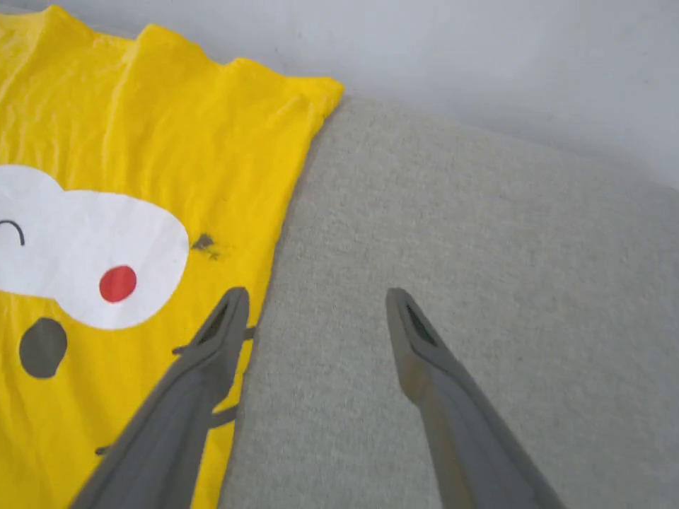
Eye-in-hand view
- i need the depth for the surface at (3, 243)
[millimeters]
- about 191 millimeters
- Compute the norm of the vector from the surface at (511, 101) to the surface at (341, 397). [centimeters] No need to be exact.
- about 35 centimeters
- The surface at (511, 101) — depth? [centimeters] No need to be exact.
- about 37 centimeters
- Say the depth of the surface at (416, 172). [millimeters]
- about 250 millimeters
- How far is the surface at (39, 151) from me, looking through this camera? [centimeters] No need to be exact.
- about 21 centimeters
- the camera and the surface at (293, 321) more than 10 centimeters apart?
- yes
